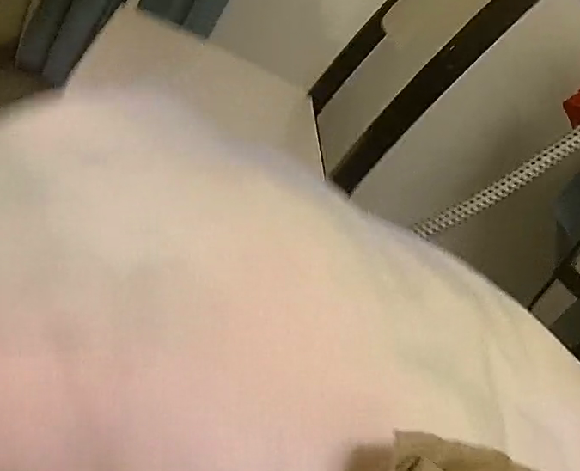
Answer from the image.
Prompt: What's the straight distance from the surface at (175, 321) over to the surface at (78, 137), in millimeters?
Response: Roughly 100 mm.

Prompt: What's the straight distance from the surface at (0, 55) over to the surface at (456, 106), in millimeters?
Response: Roughly 1163 mm.

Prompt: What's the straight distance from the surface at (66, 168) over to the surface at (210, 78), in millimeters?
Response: Roughly 802 mm.

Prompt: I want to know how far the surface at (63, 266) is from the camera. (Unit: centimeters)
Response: About 18.3 cm from the camera.

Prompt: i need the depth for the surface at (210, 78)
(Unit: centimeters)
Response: Estimated at 99.3 cm.

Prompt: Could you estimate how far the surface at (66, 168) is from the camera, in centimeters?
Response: 22.4 cm from the camera.

